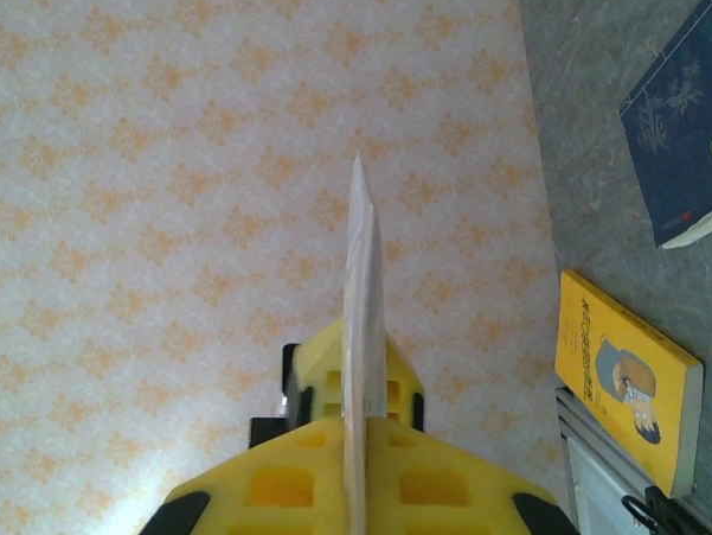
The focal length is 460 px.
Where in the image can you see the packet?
(363, 258)

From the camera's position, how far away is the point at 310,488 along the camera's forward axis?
7.0 cm

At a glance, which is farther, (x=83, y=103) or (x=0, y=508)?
(x=0, y=508)

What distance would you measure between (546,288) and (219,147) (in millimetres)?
499

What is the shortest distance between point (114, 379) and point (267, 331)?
232 mm

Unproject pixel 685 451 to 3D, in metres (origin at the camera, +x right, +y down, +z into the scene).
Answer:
(0.286, 0.159, 0.396)

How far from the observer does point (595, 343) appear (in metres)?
0.50

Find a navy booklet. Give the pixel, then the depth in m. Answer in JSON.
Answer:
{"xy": [687, 116], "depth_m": 0.315}

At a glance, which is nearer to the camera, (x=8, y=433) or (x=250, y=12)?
(x=250, y=12)

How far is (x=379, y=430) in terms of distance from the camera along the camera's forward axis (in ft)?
0.27

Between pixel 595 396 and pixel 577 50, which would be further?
pixel 595 396

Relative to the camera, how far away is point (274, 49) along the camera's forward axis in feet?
1.99

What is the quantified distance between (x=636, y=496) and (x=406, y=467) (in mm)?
578

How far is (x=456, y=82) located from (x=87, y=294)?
588 mm

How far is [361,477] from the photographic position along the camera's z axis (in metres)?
0.07

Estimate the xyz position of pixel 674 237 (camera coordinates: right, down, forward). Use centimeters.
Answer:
(23.5, -2.2, 33.7)

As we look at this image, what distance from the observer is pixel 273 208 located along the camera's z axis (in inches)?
25.08

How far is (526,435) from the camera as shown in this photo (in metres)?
0.70

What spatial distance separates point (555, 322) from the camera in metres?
0.67
